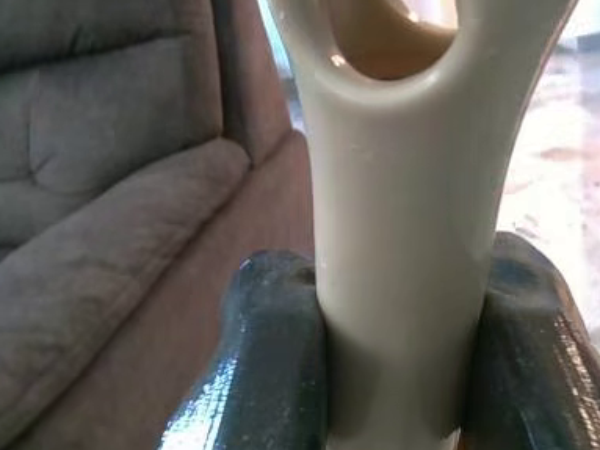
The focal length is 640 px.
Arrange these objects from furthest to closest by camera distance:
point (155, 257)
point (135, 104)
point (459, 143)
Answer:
1. point (135, 104)
2. point (155, 257)
3. point (459, 143)

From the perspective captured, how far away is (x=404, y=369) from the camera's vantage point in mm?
77

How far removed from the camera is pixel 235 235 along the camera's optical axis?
988 mm

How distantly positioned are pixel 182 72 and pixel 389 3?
96.0cm

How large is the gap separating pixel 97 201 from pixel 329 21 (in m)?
0.914

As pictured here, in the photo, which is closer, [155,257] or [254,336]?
[254,336]

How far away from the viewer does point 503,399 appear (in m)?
0.066

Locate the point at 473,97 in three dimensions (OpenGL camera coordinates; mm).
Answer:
(16, 12, -59)

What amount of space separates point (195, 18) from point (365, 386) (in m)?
0.990

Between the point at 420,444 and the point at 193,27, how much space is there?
98.3 cm

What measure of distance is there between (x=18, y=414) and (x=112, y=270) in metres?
0.231

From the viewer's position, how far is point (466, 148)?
6.2 cm

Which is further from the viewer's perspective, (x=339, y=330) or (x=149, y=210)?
(x=149, y=210)

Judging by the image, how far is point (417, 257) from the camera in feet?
0.222

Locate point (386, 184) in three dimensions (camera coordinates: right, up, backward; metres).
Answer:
(0.009, 0.004, -0.064)

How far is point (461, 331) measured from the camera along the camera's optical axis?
0.075 meters

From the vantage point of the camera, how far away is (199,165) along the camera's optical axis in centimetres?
97.4

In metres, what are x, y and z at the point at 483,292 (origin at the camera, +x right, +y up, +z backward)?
(0.022, -0.008, -0.075)

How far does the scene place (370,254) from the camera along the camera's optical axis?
0.226 ft

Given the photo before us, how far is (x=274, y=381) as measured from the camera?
0.067 meters

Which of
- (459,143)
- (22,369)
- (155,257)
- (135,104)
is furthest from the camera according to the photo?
(135,104)

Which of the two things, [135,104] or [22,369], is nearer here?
[22,369]
